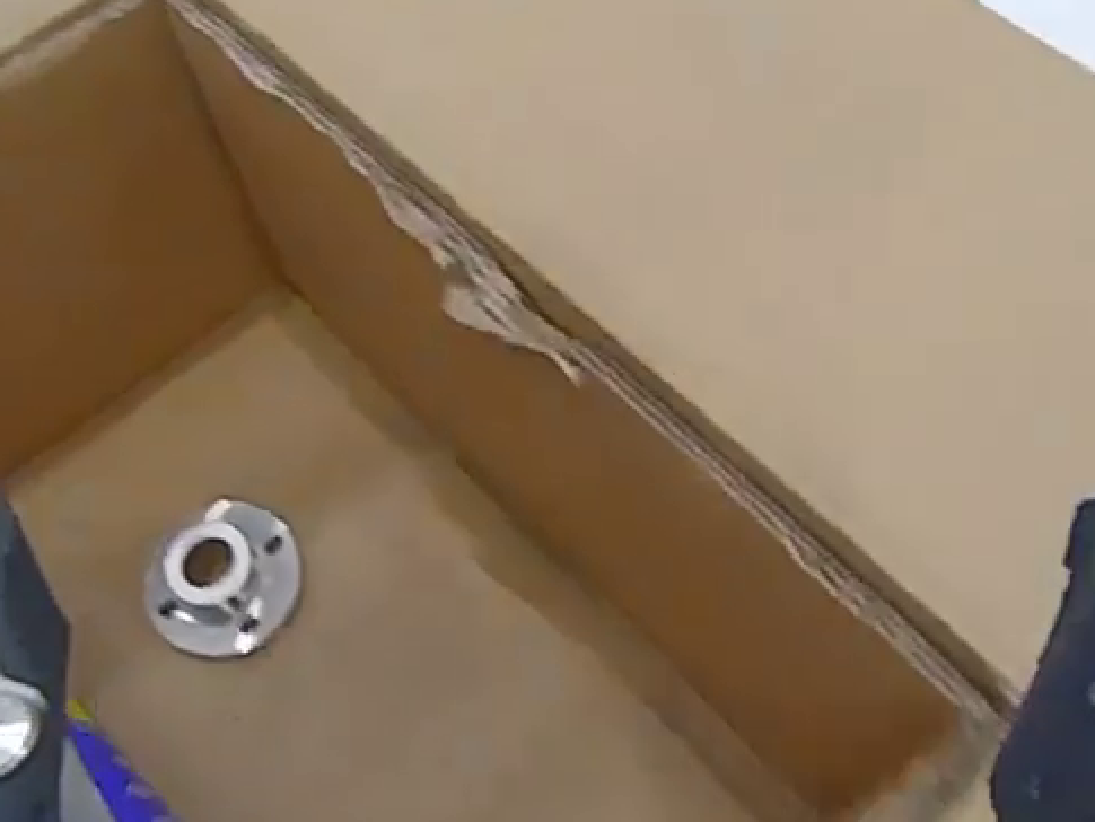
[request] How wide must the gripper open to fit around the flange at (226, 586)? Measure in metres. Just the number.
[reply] 0.056
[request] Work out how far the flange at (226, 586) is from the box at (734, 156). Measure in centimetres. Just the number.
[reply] 22.6
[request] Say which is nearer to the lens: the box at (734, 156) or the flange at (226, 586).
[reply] box
